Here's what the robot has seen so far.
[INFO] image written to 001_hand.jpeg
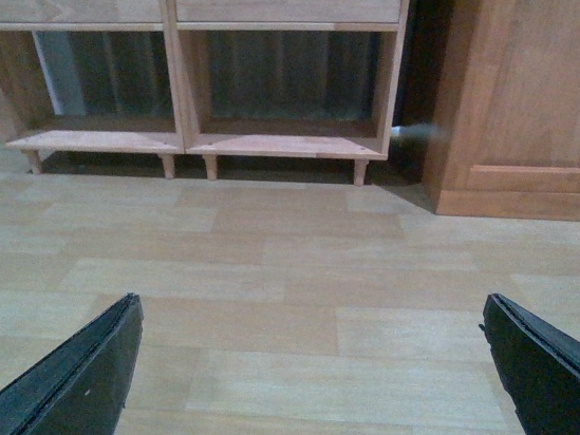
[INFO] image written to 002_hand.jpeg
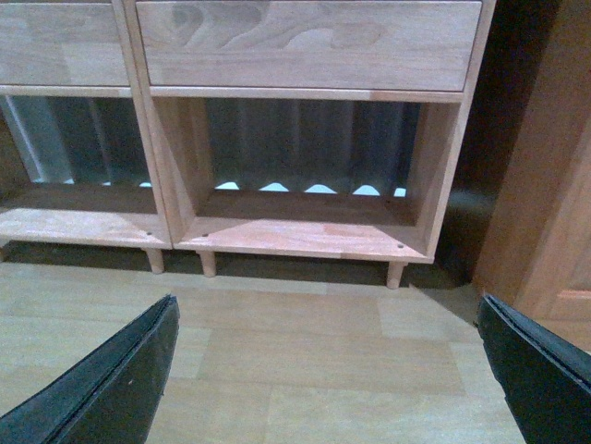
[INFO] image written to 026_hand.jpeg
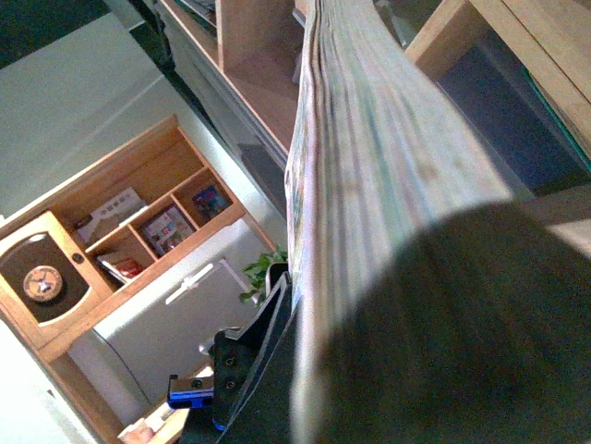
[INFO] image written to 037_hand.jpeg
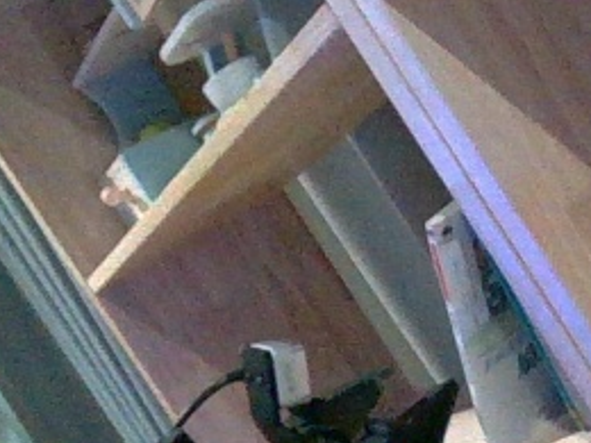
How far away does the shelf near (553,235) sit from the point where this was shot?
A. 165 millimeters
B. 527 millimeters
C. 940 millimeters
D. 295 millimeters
B.
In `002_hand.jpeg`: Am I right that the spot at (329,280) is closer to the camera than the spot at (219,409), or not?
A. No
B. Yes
A.
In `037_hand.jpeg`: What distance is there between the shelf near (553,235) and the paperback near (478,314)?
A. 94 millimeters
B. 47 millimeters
A.
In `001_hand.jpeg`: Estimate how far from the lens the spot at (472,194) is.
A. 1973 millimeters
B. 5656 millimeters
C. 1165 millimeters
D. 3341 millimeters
C.
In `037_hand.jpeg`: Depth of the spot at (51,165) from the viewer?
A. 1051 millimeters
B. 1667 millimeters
A.
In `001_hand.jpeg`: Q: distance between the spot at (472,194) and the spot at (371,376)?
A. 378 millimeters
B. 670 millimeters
B.
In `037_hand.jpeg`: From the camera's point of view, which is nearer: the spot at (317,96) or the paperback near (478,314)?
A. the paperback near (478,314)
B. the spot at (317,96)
A.
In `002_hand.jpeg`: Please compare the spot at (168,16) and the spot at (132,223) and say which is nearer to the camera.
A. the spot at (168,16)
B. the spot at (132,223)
A.
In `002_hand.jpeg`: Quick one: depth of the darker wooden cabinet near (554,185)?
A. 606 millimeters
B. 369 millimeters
A.
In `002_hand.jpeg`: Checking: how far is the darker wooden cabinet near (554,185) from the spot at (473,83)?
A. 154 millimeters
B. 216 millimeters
B.
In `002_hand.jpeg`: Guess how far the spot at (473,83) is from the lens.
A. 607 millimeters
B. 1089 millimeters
A.
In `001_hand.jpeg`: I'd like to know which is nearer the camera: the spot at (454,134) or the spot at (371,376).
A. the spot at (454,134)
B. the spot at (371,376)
B.
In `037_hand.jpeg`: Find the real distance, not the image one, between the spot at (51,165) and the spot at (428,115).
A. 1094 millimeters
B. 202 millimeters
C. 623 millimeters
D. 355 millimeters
C.
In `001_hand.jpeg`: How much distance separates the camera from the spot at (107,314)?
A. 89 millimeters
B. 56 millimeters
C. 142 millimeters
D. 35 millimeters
A.
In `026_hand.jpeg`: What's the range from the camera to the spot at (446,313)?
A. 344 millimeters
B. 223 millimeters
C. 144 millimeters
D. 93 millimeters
D.
